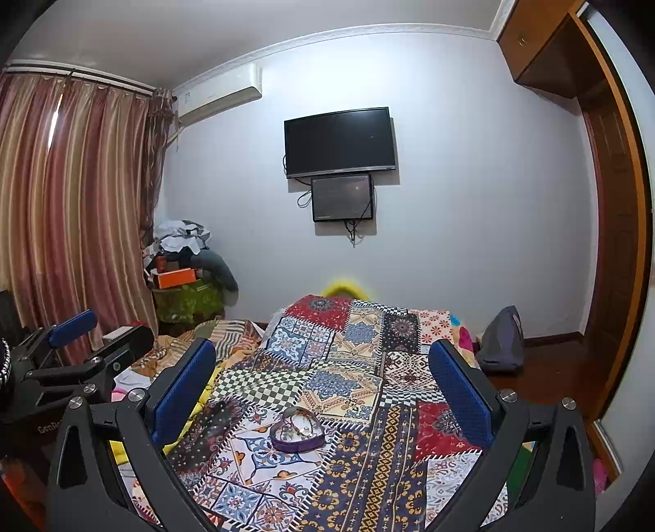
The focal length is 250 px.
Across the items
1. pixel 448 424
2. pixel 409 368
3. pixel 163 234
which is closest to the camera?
pixel 448 424

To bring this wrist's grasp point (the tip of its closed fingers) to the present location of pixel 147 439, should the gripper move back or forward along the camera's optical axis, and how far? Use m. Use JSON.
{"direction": "back", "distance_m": 0.082}

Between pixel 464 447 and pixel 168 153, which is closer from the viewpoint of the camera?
pixel 464 447

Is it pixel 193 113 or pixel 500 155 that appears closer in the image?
pixel 500 155

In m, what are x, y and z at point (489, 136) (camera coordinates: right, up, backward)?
(1.145, 0.900, -1.239)

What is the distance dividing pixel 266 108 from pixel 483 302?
2.137m

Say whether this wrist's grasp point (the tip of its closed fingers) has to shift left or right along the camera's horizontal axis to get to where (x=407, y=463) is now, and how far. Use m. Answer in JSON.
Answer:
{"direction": "right", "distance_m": 0.152}

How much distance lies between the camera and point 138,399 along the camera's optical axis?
6.4 cm

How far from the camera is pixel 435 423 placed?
39.2 cm

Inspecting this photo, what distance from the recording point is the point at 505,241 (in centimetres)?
135.8

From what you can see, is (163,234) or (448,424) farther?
(163,234)

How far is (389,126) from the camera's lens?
1375mm

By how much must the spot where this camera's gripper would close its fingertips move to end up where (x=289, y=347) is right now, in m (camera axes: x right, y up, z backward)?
(-0.105, -0.226, -0.702)

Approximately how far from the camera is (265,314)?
1.983 metres

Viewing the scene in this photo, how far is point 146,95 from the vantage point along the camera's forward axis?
1540mm

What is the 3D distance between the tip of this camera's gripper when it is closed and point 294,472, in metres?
0.364

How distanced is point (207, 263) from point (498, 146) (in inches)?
88.23

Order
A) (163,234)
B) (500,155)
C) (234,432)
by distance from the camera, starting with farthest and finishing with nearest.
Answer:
(163,234)
(500,155)
(234,432)

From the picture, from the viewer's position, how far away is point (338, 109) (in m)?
1.494

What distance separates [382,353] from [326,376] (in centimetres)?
28.9

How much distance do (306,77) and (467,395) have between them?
206.1 cm

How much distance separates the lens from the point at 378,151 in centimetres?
143.3

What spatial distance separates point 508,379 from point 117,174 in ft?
10.481

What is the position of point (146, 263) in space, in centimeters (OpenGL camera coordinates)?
(-141.4, 5.5, -171.4)

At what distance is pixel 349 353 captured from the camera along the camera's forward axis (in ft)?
2.699

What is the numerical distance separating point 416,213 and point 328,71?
4.053 ft

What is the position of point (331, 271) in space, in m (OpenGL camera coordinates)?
(0.081, -0.007, -1.755)
